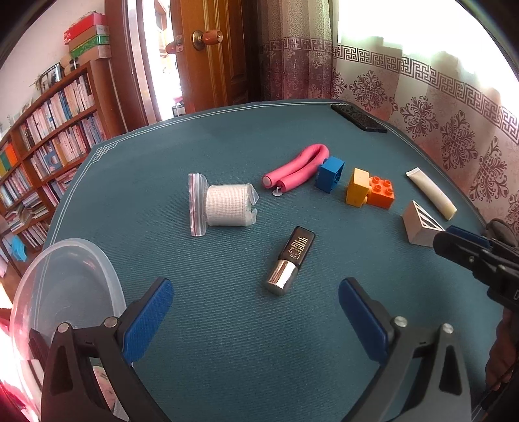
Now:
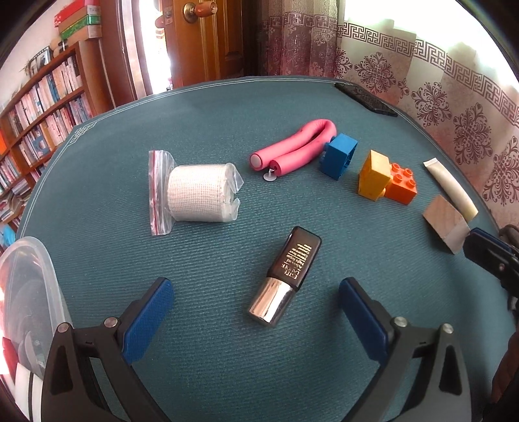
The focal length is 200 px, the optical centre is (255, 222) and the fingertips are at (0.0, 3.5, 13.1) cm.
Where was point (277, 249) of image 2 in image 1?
[284, 242]
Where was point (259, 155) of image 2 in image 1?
[268, 176]
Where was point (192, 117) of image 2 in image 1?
[209, 142]
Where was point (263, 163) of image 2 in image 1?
[272, 182]
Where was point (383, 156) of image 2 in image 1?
[365, 172]
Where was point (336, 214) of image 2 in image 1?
[328, 218]
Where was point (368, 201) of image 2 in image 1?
[353, 208]
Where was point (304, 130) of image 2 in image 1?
[302, 155]
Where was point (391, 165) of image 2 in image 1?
[371, 178]
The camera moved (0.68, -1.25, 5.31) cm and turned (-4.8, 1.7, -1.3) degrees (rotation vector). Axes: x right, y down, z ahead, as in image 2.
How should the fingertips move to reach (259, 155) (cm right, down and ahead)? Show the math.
Match in image 1: (268, 176)
Lens distortion: small
Corrected for the turn = (268, 176) rotated by (4.8, -1.7, 1.3) degrees = (264, 158)
Parallax in x = 264 - 259 = 5 px, too small to triangulate
Estimated depth ≈ 15.4 cm
Right of the camera = (x - centre x) × depth / focal length = (259 - 255) × 15.4 / 200 = 0.3 cm
Down from the camera = (y - centre y) × depth / focal length = (155 - 222) × 15.4 / 200 = -5.2 cm
From the fingertips = (right, down, depth) - fingertips = (0.3, -5.2, 15.4) - (0.0, 3.5, 13.1) = (0.3, -8.7, 2.3) cm
Between the fingers? no
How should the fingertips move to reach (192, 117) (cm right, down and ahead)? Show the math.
Match in image 1: (209, 142)
Lens distortion: too large to triangulate
Estimated depth ≈ 24.6 cm
Right of the camera ≈ -9.1 cm
Down from the camera ≈ -14.9 cm
From the fingertips = (right, down, depth) - fingertips = (-9.1, -14.9, 24.6) - (0.0, 3.5, 13.1) = (-9.1, -18.4, 11.5) cm
Between the fingers? no
